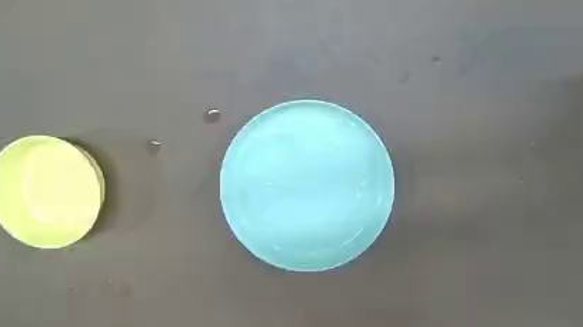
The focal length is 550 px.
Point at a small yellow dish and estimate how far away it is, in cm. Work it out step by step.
Pixel: (45, 183)
Opposite edges: (45, 136), (45, 247)
Size in pixels = 247 - 136 = 111 px
Physical size ~ 11.8 cm
Depth = focal length * physical size / size in pixels = 550 * 11.8 / 111 = 58.5 cm
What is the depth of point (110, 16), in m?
0.576
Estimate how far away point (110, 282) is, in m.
0.630
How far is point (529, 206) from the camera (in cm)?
59.7
